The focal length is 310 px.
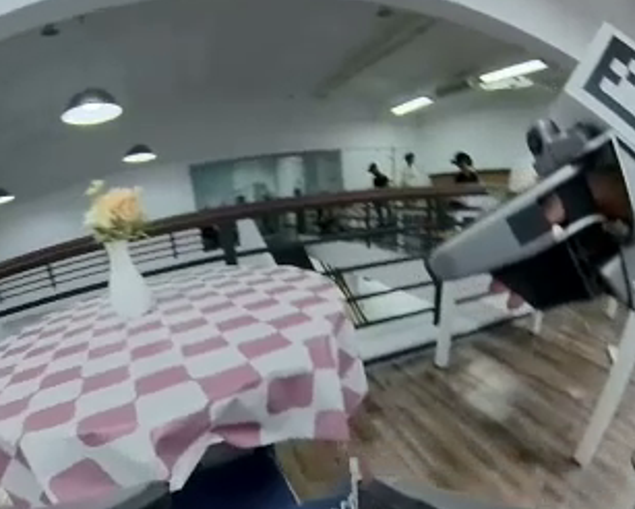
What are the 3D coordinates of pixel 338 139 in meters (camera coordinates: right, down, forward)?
(0.506, -2.681, 7.454)

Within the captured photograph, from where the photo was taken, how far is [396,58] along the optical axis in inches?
217.70

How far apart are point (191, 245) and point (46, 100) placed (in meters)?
3.958

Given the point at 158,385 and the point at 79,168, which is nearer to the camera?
the point at 158,385

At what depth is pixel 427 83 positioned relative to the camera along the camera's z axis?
6.664 m

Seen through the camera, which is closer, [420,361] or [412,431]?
[412,431]

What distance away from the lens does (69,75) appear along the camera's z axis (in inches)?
129.92

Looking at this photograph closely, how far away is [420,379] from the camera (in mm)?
1572

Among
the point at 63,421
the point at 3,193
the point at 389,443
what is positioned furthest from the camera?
the point at 3,193

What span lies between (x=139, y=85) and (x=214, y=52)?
4.303 feet

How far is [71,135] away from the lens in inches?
186.62

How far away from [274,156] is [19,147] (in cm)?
499.6

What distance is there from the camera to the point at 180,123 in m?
5.777

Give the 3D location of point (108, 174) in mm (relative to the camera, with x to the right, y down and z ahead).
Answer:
(-3847, -1709, 5258)

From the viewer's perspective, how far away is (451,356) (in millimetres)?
1784

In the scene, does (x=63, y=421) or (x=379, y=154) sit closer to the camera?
(x=63, y=421)

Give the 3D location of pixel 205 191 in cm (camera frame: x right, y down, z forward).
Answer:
(-223.5, -136.0, 626.5)

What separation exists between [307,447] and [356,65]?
6.055m

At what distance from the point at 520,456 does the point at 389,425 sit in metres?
0.560

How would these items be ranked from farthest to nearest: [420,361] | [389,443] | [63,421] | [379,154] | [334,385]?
[379,154] → [420,361] → [389,443] → [334,385] → [63,421]

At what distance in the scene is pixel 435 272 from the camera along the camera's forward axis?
20.2 cm

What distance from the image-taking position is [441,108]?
25.295 ft

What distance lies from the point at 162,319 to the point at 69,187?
6.139 meters
